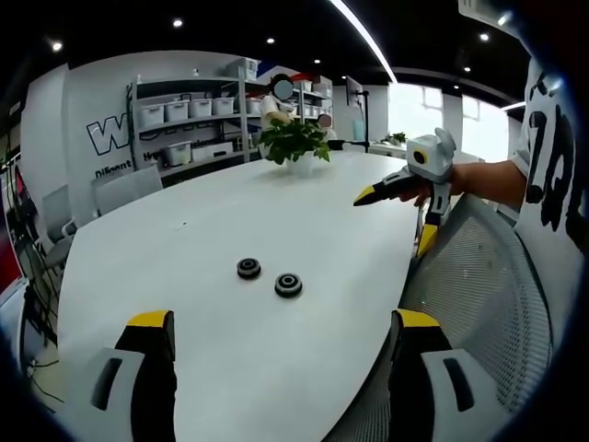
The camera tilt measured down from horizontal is 28 deg.
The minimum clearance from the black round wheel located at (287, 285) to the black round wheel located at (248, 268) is 4.5 cm.
